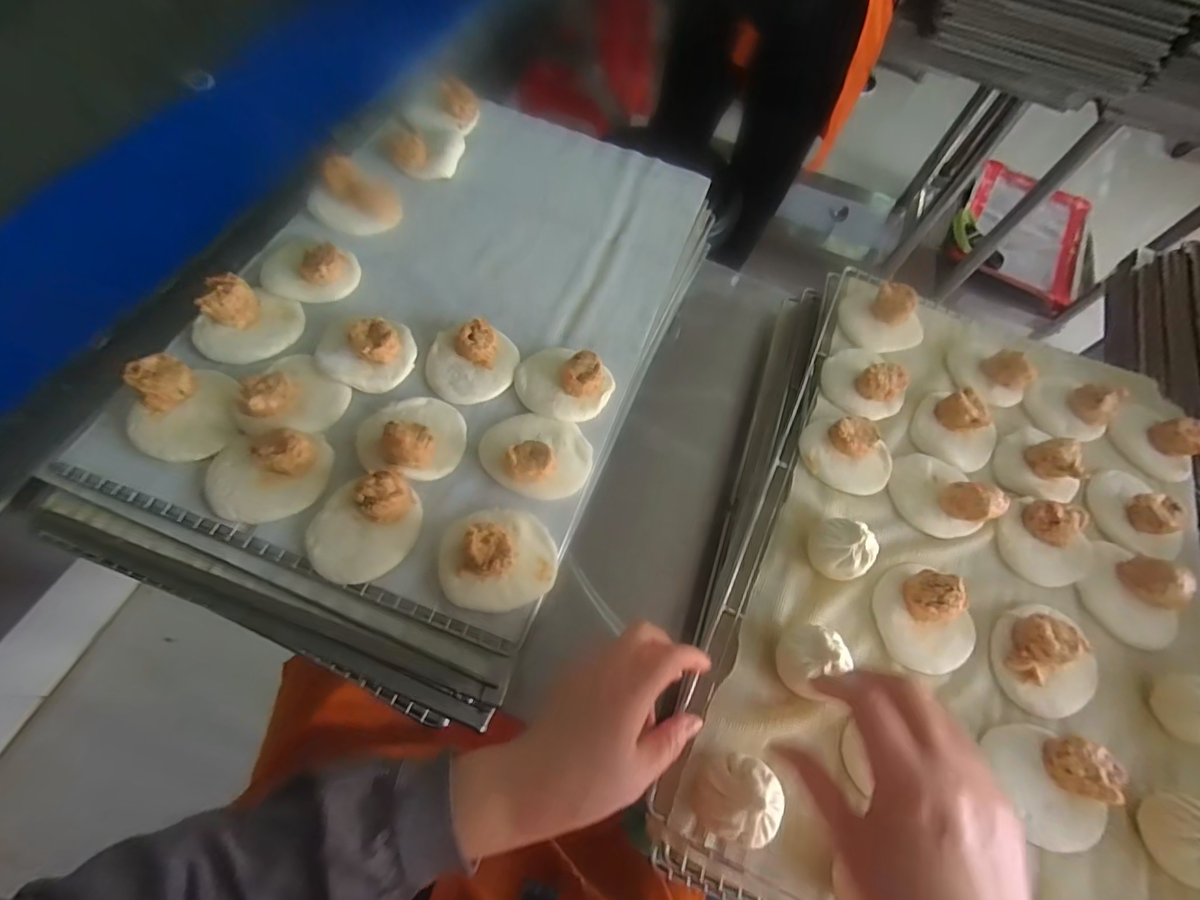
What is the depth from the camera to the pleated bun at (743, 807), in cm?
32.6
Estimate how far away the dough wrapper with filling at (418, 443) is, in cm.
42.5
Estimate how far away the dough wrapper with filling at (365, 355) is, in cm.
45.6
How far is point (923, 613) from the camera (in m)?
0.387
